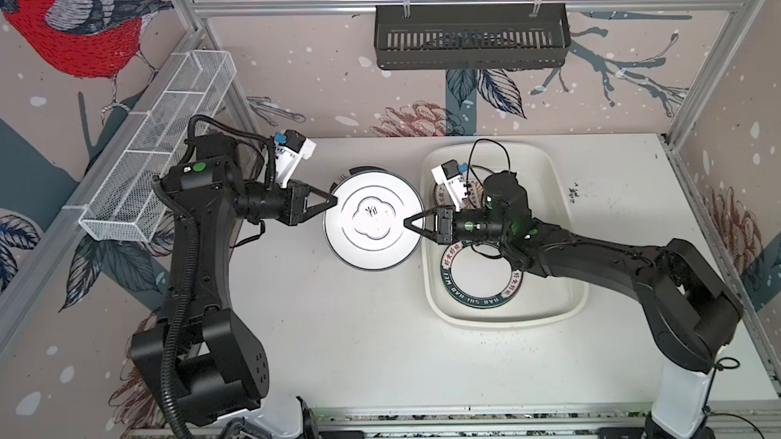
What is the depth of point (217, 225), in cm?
52.4
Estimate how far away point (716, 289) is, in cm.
51.6
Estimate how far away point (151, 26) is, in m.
0.855
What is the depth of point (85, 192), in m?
0.662
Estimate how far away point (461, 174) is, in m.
0.779
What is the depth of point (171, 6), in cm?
91.6
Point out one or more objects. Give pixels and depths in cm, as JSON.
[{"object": "horizontal aluminium frame bar", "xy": [204, 3], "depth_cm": 94.1}, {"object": "black hanging wire basket", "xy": [406, 39], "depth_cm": 95.5}]
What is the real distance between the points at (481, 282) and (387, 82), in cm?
55.8
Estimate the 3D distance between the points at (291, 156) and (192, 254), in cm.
25.6
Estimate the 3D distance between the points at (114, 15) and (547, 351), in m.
1.011
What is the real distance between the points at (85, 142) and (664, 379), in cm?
94.0
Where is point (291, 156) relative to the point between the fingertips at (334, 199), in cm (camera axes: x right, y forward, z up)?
-5.3, -6.8, 7.4
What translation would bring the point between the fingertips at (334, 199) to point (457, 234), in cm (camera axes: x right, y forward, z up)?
21.6, -1.3, -5.9
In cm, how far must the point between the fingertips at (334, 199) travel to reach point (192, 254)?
30.7
